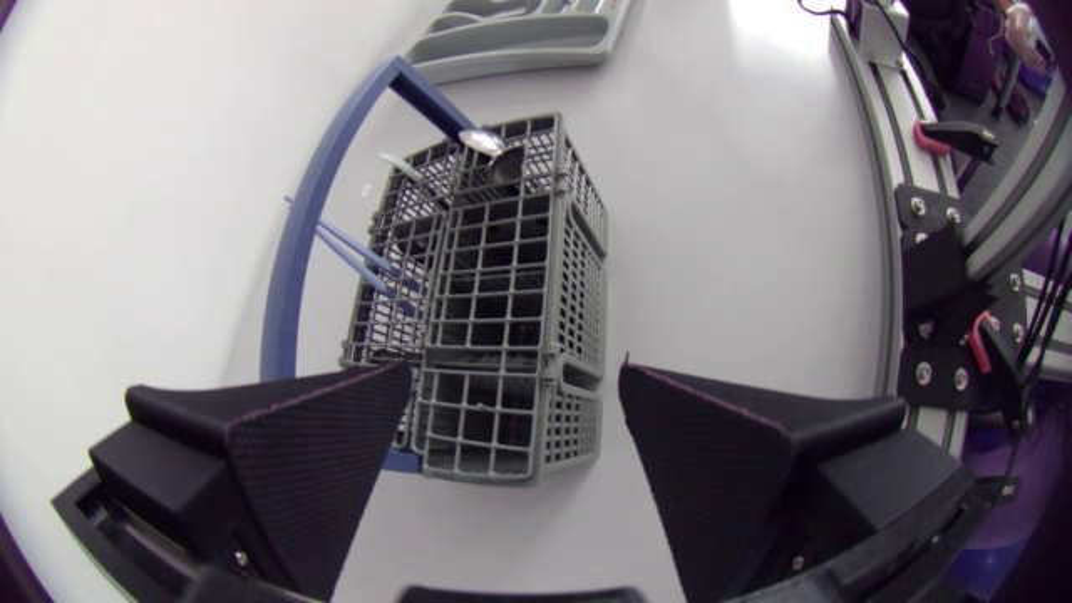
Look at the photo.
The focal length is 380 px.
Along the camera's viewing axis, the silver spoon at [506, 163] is 0.23 m out.
